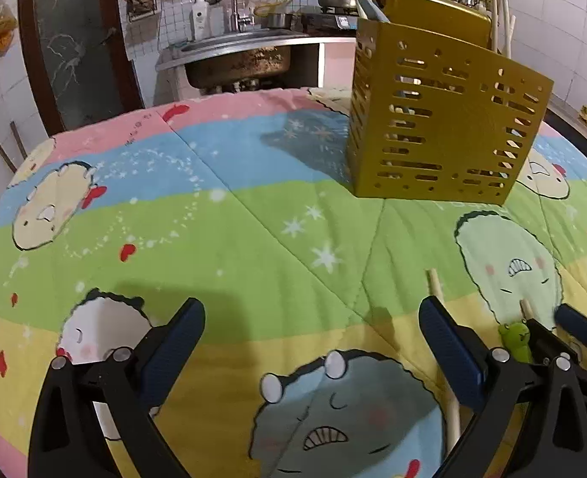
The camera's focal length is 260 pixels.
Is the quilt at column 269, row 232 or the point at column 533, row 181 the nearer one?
Looks like the quilt at column 269, row 232.
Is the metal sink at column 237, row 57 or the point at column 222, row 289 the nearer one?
Looks like the point at column 222, row 289.
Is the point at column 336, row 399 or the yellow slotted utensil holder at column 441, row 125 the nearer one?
Looks like the point at column 336, row 399.
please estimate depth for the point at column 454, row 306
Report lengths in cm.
Its depth is about 13.1 cm.
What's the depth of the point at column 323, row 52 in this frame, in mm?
Its depth is about 837 mm.
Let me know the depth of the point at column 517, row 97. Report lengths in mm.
It's about 112 mm away.
